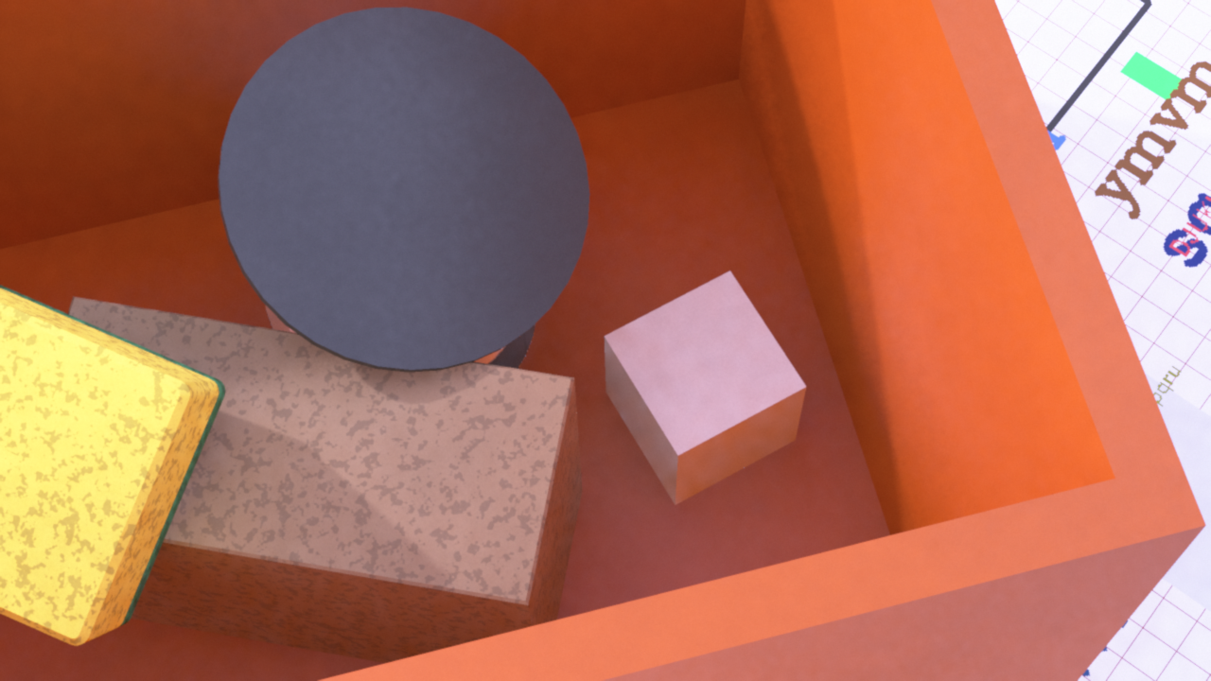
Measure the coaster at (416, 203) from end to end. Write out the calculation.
True size ~ 10.2 cm
Endpoints: (273, 54), (532, 324)
Size in pixels = sqrt((532 - 273)**2 + (324 - 54)**2) = 374 px
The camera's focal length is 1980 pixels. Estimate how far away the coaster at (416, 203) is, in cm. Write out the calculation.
Depth = focal length * true size / size in pixels = 1980 * 10.2 / 374 = 54.0 cm
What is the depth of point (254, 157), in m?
0.530
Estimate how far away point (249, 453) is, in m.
0.530
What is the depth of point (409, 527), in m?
0.521
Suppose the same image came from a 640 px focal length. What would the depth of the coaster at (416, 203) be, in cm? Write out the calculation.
Depth = focal length * true size / size in pixels = 640 * 10.2 / 374 = 17.5 cm
